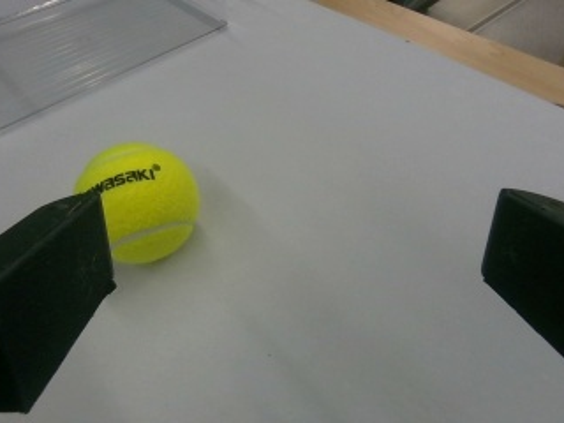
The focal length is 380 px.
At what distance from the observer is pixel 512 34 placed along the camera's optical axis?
1.68m

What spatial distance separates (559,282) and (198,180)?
0.744ft

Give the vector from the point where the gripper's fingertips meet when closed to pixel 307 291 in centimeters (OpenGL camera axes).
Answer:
(0.9, -3.9, -10.3)

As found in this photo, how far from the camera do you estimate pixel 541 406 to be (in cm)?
18.0

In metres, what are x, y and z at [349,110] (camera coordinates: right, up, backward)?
(0.055, 0.083, -0.315)

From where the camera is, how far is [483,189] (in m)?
0.26

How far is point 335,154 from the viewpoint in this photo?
28.3cm

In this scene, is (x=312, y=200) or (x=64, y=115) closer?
(x=312, y=200)

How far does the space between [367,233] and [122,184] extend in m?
0.14

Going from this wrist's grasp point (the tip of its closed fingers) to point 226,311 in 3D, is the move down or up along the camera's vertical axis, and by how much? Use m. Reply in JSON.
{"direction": "down", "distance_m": 0.048}

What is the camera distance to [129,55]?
367mm

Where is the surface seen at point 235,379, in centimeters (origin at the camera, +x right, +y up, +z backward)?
(-2.3, -8.3, -18.7)

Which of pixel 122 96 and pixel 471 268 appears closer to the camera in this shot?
pixel 471 268

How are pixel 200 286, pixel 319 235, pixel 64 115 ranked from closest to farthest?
pixel 200 286 → pixel 319 235 → pixel 64 115

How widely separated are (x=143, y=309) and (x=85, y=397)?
4.9cm

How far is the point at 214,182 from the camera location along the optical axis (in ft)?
0.87

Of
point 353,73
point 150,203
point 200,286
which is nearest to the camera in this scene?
point 150,203

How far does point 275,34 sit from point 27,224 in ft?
1.21

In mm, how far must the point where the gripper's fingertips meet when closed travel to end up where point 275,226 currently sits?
131

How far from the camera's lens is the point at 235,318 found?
0.678 ft

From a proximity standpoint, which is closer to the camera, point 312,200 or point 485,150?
point 312,200

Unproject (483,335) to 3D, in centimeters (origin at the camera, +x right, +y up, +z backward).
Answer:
(10.4, -6.4, -20.0)

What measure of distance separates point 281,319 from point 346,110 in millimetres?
186

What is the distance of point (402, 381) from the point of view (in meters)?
0.19

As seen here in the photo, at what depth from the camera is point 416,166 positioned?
276 millimetres

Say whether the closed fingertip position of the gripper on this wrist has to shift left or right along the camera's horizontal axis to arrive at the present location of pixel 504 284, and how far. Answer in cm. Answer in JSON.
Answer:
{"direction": "right", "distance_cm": 4.3}

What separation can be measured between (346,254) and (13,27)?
43.7 cm
